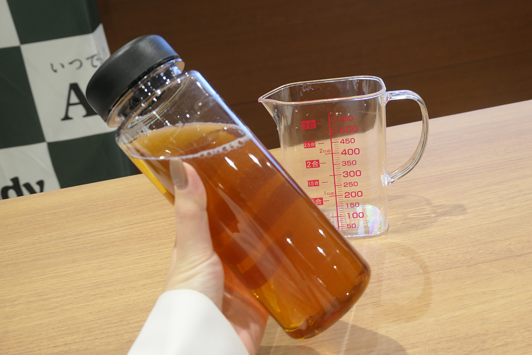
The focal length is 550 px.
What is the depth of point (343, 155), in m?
0.458
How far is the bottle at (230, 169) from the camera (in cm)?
33.0
